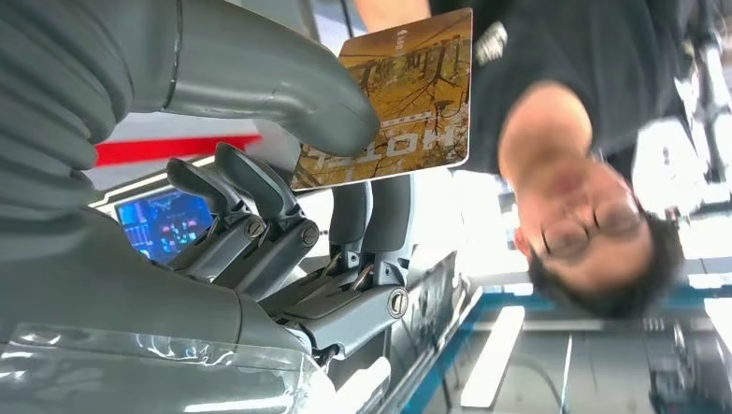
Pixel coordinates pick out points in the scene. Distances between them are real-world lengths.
As the crow flies, point 666,37 to point 667,42 is 0.7 centimeters.
In camera coordinates, point 667,42 has a depth of 57.0 centimeters.
In this image, the depth of point 666,37 is roughly 56.9 centimeters.
Measured in 3D, the distance from point 666,27 to point 644,36 is 4.2 centimeters.
The camera is separated from point 666,27 by 56.8 centimeters.
The image puts point 644,36 at a depth of 55.8 centimeters.
